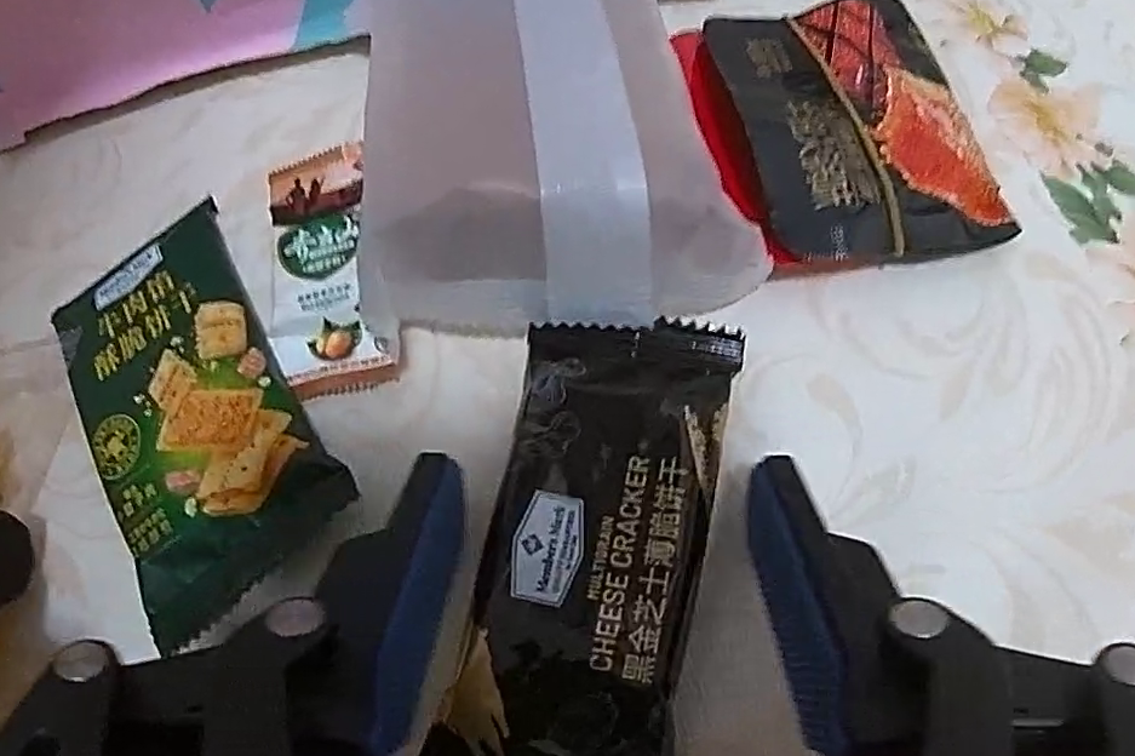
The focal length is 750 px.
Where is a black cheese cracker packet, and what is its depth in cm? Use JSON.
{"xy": [585, 611], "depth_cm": 10.7}
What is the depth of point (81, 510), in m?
0.124
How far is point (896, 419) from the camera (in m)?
0.132
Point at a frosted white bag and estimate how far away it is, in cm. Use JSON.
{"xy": [527, 152], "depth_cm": 12.7}
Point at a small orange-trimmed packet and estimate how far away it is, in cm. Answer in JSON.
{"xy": [326, 271], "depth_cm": 14.5}
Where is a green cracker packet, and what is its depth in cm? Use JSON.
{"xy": [191, 418], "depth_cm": 12.6}
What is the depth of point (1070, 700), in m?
0.062
